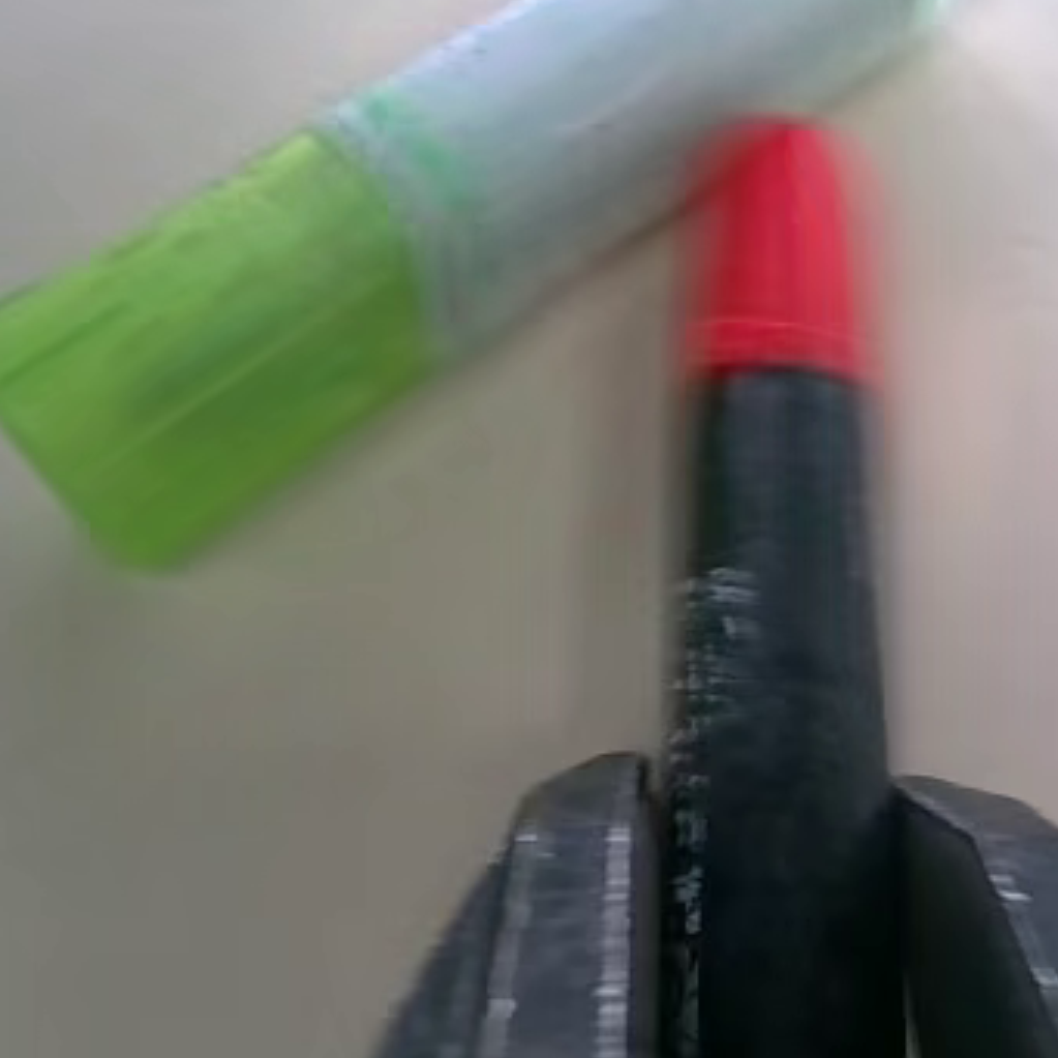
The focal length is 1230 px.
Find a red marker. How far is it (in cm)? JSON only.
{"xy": [786, 926], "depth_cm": 8.4}
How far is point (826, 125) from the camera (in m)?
0.133
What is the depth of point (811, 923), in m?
0.085
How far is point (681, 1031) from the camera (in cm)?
8.2
